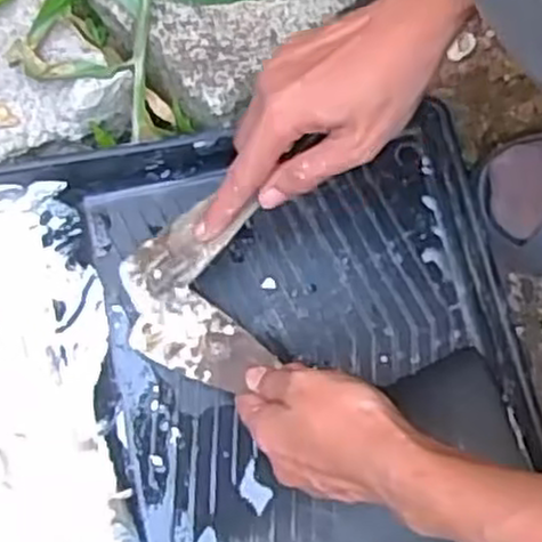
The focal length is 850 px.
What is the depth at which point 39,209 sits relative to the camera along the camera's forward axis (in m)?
0.55

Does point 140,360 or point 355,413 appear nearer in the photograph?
point 355,413

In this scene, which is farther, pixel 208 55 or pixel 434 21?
pixel 208 55

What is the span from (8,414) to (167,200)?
167 millimetres

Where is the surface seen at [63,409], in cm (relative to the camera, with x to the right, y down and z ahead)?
(-13.0, 8.6, 52.7)

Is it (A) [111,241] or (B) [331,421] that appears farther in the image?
(A) [111,241]

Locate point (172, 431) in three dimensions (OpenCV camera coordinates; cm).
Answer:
(-6.0, 9.7, 51.6)

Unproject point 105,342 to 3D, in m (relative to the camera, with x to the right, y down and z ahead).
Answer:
(-0.103, 0.045, 0.525)

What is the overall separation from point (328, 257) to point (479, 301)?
0.10 metres

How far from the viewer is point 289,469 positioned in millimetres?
456

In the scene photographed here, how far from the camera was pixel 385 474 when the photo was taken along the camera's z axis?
1.300 ft

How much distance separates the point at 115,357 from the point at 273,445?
123 mm

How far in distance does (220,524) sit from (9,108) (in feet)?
0.99

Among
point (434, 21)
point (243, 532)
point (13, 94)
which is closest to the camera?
point (434, 21)

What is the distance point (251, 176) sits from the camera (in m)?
0.44

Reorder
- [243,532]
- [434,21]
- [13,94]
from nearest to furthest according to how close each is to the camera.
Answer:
[434,21], [243,532], [13,94]

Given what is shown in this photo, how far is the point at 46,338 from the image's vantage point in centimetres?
53.9

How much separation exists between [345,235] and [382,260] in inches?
1.12

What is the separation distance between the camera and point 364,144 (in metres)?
0.42

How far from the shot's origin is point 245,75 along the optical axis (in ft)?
1.73

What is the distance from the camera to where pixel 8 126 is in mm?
553

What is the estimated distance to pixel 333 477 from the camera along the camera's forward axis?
435mm

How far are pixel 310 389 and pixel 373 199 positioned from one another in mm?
168
